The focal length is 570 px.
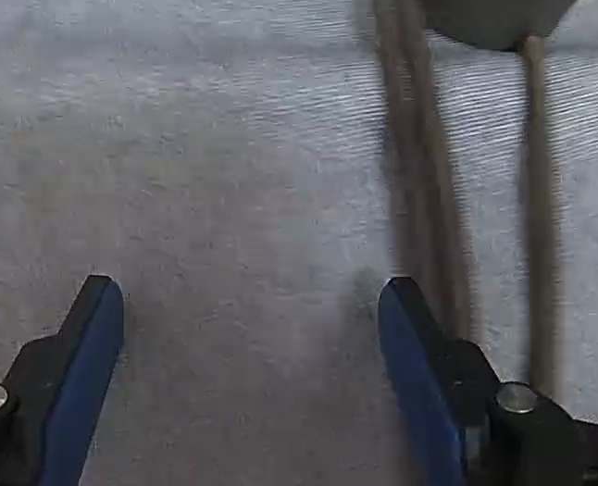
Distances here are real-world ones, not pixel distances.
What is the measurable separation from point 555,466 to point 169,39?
144mm

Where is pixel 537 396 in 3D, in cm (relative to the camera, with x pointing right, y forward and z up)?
(3.8, 8.3, -2.6)

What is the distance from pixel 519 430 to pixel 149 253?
0.302 feet

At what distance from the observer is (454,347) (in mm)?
98

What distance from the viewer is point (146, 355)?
126 mm

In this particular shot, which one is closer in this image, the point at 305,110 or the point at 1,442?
the point at 1,442

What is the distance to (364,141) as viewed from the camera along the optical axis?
0.152 m

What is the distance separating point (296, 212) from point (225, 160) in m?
0.023

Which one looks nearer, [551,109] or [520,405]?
[520,405]

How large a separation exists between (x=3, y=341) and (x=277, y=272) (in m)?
0.068

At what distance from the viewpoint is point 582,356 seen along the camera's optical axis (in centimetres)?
14.2

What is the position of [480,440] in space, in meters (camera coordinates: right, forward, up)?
(0.027, 0.079, -0.030)

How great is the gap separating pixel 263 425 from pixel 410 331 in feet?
0.140

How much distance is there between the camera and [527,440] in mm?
75

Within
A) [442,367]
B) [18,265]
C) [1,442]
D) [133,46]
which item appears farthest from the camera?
[133,46]

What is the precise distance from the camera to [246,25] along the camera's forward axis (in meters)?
0.160

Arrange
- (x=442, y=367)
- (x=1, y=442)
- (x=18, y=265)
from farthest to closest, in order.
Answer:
(x=18, y=265)
(x=442, y=367)
(x=1, y=442)

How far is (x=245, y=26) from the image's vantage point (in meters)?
0.160

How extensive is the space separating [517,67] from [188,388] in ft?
0.444

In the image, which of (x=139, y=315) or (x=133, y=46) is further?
(x=133, y=46)

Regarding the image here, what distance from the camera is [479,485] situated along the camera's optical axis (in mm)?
74

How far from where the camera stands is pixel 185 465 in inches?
4.71

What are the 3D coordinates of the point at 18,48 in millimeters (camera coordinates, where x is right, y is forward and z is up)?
(-83, 145, 55)
